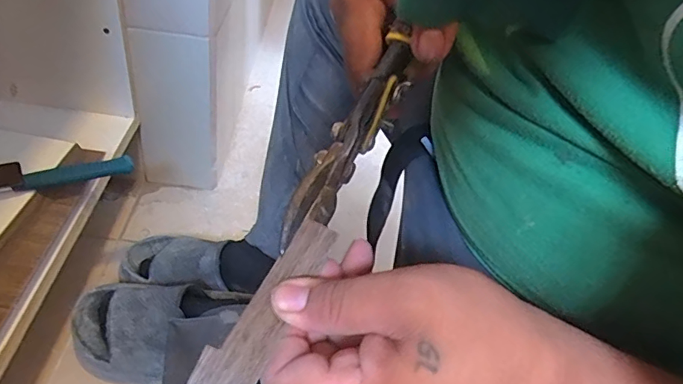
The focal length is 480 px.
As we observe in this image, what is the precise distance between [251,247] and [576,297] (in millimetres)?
423

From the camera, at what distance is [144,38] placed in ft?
2.048

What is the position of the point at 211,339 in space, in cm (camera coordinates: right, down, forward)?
(-13.1, 14.8, 46.7)

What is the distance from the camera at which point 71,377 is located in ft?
1.759

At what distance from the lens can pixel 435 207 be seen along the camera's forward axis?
33.8cm

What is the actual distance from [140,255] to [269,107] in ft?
1.559

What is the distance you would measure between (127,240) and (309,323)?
58.4cm

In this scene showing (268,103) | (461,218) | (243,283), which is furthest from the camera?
(268,103)

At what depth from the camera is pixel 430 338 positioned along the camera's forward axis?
17.8 centimetres

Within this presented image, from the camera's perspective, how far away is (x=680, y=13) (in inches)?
7.15

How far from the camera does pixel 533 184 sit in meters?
0.256

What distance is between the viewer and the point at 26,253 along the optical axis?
0.465 metres

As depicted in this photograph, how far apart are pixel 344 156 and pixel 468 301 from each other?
0.315 feet

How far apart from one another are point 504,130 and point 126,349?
460 millimetres

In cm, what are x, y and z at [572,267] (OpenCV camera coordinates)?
(11.2, 3.7, 25.2)

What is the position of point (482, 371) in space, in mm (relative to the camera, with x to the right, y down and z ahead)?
(49, 63, 176)

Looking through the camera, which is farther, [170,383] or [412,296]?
[170,383]

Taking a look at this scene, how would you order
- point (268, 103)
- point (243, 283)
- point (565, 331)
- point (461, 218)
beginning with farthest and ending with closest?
point (268, 103)
point (243, 283)
point (461, 218)
point (565, 331)

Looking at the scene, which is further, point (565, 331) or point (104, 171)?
point (104, 171)

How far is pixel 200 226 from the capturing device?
0.757 meters

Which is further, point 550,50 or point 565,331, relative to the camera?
point 550,50

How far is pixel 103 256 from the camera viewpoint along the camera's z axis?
0.674 meters

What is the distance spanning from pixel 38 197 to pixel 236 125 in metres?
0.474
